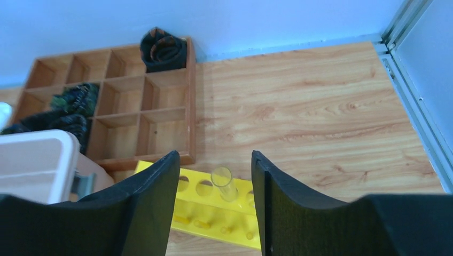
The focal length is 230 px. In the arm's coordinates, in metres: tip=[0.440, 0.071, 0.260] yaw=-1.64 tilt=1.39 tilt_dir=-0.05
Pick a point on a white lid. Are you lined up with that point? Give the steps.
White lid: pixel (38, 153)
Where the gripper would land if lowered vertically: (233, 204)
Gap right in the picture ≈ -0.267 m
Gap up in the picture ≈ 0.068 m
Picture right, in the arm's axes = (cos(yaw), sin(yaw)) = (cos(-1.64), sin(-1.64)) = (-0.069, -0.998)
Picture up, in the arm's axes = (-sin(yaw), cos(yaw)) = (0.998, -0.069)
Move = gap right × picture right + gap up × picture up = -0.267 × (-0.069, -0.998) + 0.068 × (0.998, -0.069) = (0.086, 0.262) m
New position = tip + move = (0.440, 0.071) + (0.086, 0.262) = (0.526, 0.333) m
Distance to move = √(0.086² + 0.262²) = 0.276 m
Lined up (within 0.02 m)? 0.276 ≥ 0.02, so no
